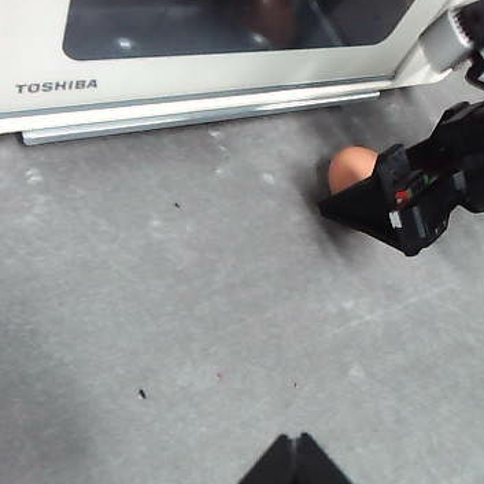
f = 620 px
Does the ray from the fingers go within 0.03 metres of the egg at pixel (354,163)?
no
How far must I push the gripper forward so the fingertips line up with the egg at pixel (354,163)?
0.322 metres
